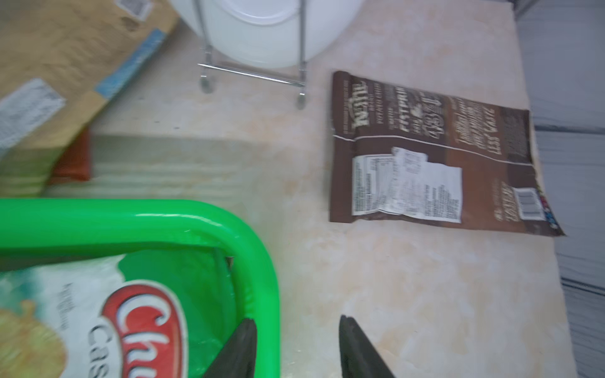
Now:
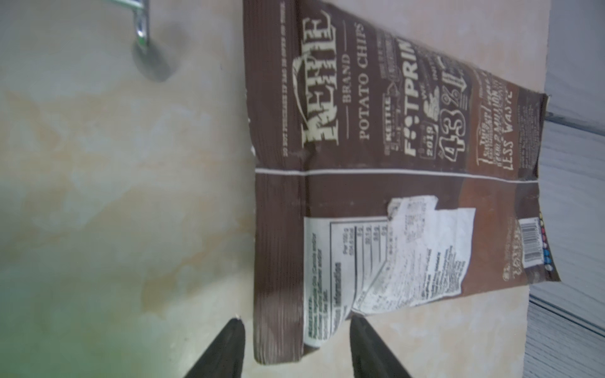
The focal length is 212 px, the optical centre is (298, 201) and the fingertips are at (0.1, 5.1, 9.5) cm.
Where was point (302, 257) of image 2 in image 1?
[351, 172]
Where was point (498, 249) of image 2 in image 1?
[487, 196]
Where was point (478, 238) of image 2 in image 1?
[466, 186]
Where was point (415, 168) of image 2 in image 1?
[408, 137]
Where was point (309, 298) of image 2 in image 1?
[355, 190]
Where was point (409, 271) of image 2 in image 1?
[410, 188]
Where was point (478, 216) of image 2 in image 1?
[464, 173]
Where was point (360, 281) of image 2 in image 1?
[380, 182]
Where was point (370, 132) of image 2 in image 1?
[383, 121]
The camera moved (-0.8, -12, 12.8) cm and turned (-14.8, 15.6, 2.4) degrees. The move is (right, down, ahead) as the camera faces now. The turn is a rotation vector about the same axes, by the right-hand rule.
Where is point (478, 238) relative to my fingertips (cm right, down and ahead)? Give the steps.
Match in image 1: (466, 186)
Lens distortion: small
Corrected for the turn = (466, 186) rotated by (14.8, -15.6, -2.4) degrees = (391, 130)
Disparity in y = 130 - 238 = -108 px
Pixels from centre = 130 - 201 = -71 px
Depth = (focal length * move down - pixels from centre * move ahead) / disparity = (212 * (-12) - (-71) * 12.8) / (-108) = (-2544 - (-908.8)) / (-108) = -1635.2 / (-108) = 15.1 cm
Right of the camera: about 12.9 cm
Down from the camera: about 2.4 cm
Offset = (right, down, depth) - fingertips = (12.9, 2.4, 15.1) - (0.1, 5.1, 9.5) = (12.8, -2.7, 5.6) cm
Between the fingers? no
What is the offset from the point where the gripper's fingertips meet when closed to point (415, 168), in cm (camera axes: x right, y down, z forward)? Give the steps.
Match in image 1: (408, 137)
Lens distortion: small, but non-square pixels can throw off triangulation
Estimated depth: about 11.7 cm
Right of the camera = (x - centre x) * depth / focal length = (415 - 298) * 11.7 / 212 = 6.5 cm
Down from the camera = (y - centre y) * depth / focal length = (168 - 201) * 11.7 / 212 = -1.8 cm
Offset = (right, down, depth) - fingertips = (6.5, -1.8, 11.7) - (0.1, 5.1, 9.5) = (6.4, -6.9, 2.2) cm
Between the fingers? no
